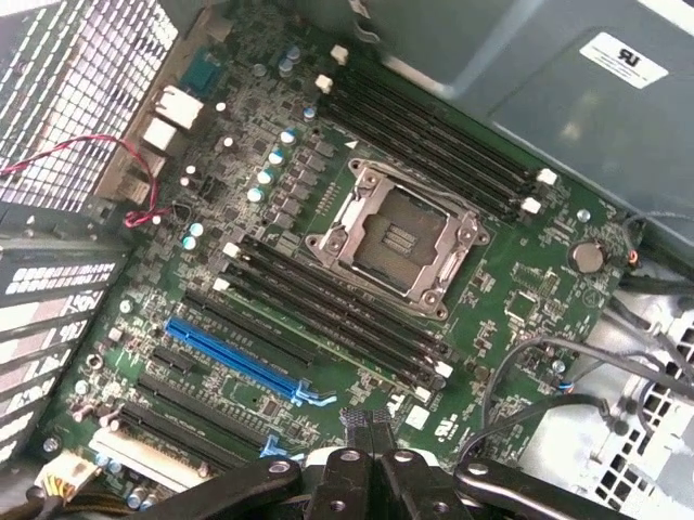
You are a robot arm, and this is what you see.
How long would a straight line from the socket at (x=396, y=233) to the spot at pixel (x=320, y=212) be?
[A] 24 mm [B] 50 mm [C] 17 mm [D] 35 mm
[B]
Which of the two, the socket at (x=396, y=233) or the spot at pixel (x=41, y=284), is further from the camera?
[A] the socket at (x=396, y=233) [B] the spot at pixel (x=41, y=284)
[A]
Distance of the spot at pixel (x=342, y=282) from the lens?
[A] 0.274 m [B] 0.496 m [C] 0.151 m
[A]
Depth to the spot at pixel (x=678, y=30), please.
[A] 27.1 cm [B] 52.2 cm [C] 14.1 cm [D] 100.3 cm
[C]
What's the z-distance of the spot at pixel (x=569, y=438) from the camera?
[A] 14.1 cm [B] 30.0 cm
[B]
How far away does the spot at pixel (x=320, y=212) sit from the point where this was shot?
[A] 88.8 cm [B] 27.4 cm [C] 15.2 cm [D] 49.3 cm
[B]
